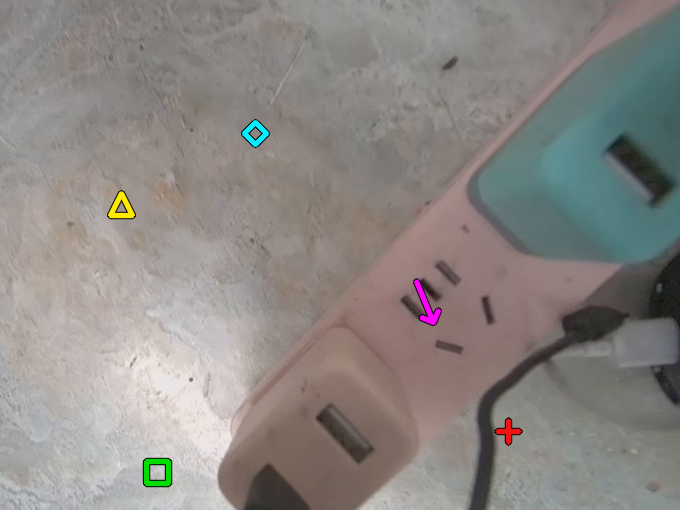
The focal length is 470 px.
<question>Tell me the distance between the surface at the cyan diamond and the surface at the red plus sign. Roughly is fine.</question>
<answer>13 cm</answer>
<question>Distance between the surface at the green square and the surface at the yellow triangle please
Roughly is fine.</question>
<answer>10 cm</answer>
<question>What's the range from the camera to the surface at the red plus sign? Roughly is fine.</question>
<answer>17 cm</answer>
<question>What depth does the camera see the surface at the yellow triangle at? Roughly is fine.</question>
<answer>16 cm</answer>
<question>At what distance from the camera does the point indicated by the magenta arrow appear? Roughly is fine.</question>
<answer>15 cm</answer>
